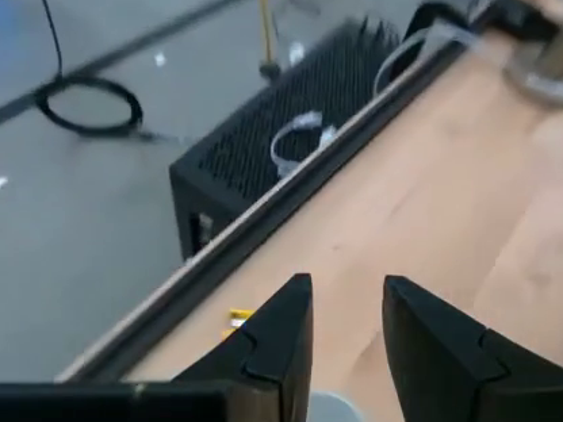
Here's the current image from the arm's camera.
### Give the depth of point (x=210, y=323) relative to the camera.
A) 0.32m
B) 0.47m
A

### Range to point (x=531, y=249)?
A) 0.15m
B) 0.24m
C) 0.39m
C

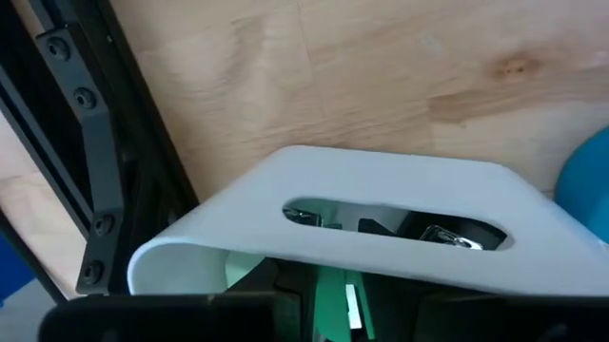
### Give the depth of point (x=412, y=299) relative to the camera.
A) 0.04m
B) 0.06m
B

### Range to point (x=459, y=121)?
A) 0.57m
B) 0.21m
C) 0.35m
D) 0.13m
D

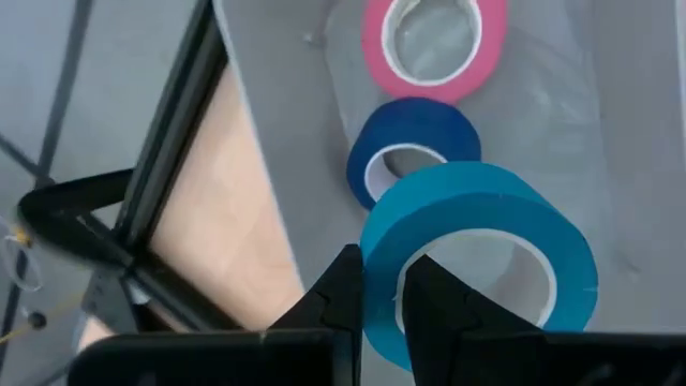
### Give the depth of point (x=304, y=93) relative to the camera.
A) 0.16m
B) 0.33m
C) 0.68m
A

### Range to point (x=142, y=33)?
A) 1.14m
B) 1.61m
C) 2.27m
A

